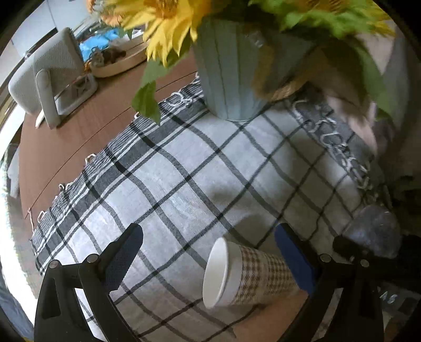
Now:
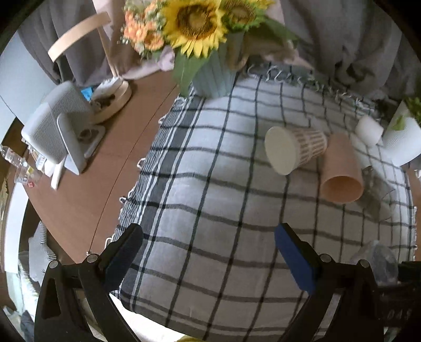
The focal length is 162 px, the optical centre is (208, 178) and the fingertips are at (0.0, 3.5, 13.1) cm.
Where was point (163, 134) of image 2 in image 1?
[126, 136]
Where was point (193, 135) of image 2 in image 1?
[149, 163]
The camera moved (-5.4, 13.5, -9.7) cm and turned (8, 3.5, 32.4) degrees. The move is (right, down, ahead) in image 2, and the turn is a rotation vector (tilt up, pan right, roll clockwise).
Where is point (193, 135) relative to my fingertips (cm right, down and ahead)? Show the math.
In image 1: (149, 163)
Lens distortion: small
Without the rotation = (149, 163) rotated by (-8, -3.5, -32.4) degrees = (145, 222)
Shift in y = 222 − 135 = 87 px
Pixels from centre = 222 − 178 = 44 px
Depth = (focal length × move down − pixels from centre × move ahead) / shift = (162 × 13.5 − 44 × (-9.7)) / 87 = (2187 − (-426.8)) / 87 = 2613.8 / 87 = 30.0 cm
Right of the camera ≈ -2.9 cm
Down from the camera ≈ -8.2 cm
Offset = (right, down, depth) − fingertips = (-2.9, -8.2, 30.0) − (0.0, 3.5, 13.1) = (-2.9, -11.7, 16.9) cm
Between the fingers? no
